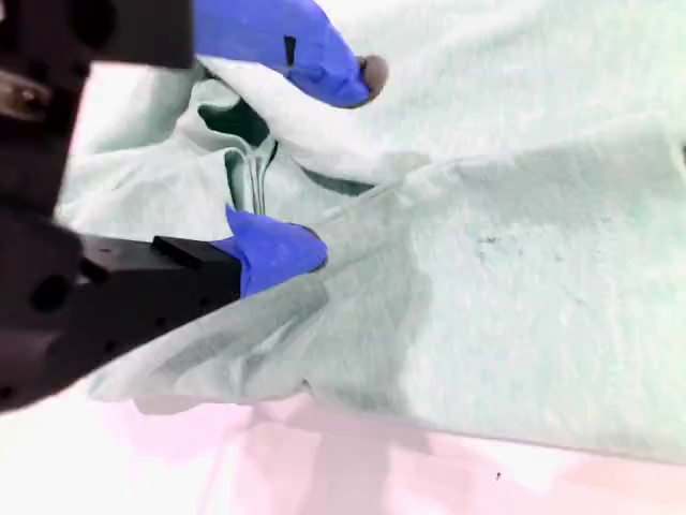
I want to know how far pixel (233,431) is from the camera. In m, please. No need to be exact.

approximately 0.19 meters

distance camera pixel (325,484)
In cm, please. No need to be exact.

approximately 16 centimeters

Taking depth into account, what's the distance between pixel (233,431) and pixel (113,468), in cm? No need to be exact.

approximately 9 centimeters

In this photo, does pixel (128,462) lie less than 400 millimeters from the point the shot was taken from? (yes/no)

yes

